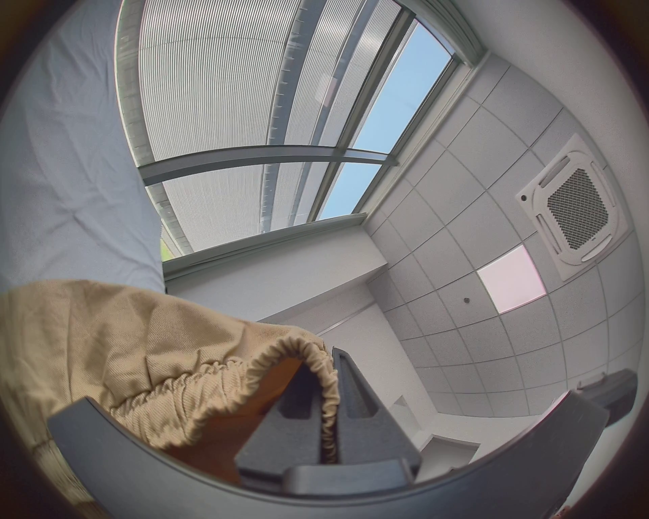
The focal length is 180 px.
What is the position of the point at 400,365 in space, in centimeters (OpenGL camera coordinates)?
(138.8, -190.4, -272.0)

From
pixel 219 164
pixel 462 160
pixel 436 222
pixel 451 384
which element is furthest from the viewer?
pixel 451 384

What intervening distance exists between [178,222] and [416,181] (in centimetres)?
258.1

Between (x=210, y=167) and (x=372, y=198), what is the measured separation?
7.424 ft

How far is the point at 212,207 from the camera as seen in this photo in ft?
4.336

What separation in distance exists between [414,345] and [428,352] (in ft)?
0.909

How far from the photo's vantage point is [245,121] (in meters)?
0.955

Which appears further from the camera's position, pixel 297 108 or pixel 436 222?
pixel 436 222

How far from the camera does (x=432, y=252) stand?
2.036m

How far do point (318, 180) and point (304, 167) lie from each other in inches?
11.92

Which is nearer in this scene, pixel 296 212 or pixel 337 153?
pixel 337 153

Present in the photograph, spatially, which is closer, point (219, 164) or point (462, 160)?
point (219, 164)

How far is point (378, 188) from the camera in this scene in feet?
8.013

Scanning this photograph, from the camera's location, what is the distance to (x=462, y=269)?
1.737 m

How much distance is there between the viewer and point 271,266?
6.650ft

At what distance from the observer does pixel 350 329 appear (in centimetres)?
275.1

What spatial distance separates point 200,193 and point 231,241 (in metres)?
0.726

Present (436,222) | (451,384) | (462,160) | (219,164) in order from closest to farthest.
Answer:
(219,164)
(462,160)
(436,222)
(451,384)

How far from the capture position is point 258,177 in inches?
53.50

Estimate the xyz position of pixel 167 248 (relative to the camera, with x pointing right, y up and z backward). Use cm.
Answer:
(-151.0, 11.3, -133.3)

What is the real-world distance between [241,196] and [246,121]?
64.1cm

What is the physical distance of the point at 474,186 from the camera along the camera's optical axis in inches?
53.56

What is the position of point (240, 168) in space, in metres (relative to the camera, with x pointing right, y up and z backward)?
(-0.644, 0.710, -1.186)
